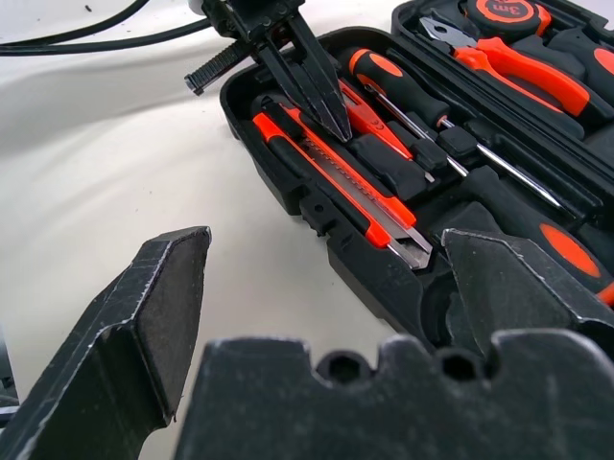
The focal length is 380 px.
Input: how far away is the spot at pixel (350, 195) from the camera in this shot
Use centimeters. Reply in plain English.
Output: 21.2 cm.
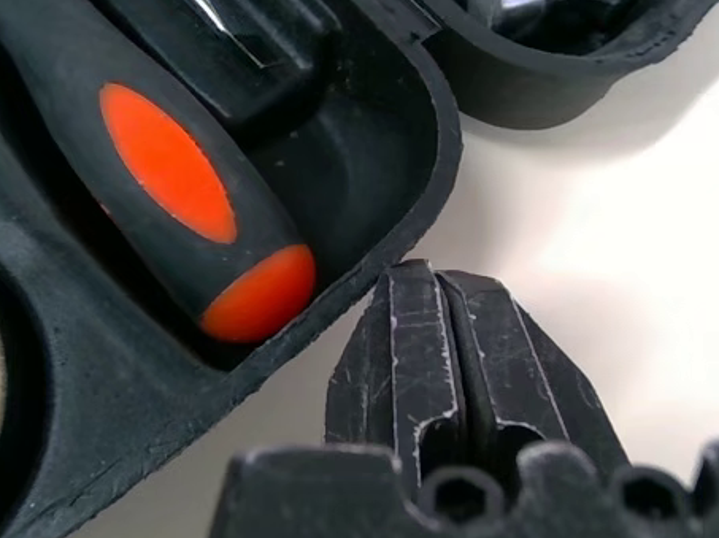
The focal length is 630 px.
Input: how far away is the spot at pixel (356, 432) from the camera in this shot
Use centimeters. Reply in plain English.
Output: 6.4 cm.
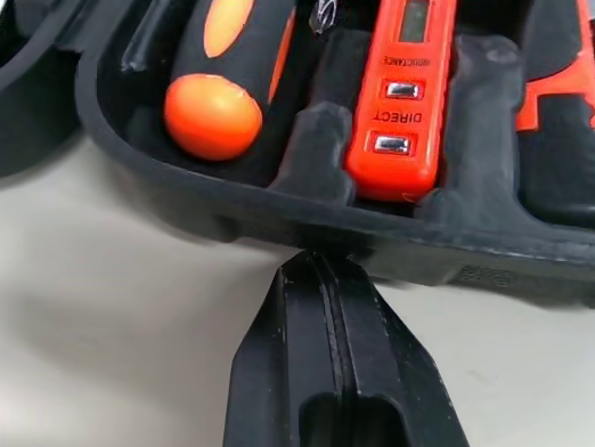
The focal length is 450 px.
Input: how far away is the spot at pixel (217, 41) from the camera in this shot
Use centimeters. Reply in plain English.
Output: 10.2 cm.
